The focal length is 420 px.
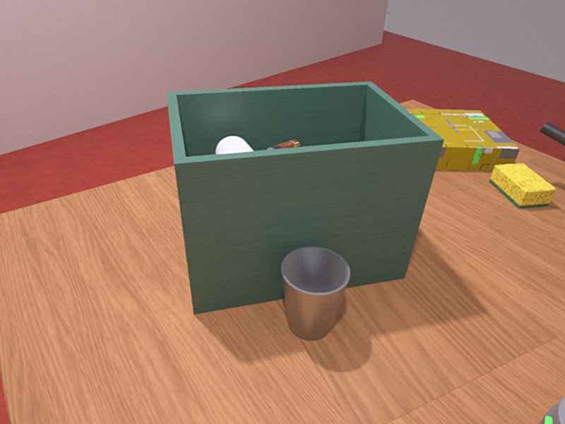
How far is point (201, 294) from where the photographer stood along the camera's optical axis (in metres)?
0.521

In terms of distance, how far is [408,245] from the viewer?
566mm

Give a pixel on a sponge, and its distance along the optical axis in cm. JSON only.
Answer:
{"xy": [522, 186], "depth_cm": 75.5}

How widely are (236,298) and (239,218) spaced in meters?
0.129

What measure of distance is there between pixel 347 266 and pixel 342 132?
0.837 feet

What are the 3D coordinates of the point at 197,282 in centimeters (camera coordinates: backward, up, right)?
(-50.7, -8.5, -10.3)

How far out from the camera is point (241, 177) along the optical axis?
438 millimetres

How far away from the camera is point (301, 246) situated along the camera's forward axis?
0.517 metres

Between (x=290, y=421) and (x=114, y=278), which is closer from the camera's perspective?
(x=290, y=421)

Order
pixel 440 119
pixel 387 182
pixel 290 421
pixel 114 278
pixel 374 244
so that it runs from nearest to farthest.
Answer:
1. pixel 290 421
2. pixel 387 182
3. pixel 374 244
4. pixel 114 278
5. pixel 440 119

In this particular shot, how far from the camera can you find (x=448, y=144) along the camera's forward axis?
0.846 meters

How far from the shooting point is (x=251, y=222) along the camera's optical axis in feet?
1.558

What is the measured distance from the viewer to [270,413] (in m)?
0.437

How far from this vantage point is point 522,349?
0.513 meters

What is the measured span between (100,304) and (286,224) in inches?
10.61

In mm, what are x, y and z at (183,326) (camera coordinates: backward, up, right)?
(-523, -142, -124)

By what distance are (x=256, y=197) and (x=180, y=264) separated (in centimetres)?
21.7

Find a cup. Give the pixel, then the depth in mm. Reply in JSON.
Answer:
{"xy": [313, 278], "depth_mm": 530}

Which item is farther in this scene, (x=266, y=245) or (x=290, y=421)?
(x=266, y=245)
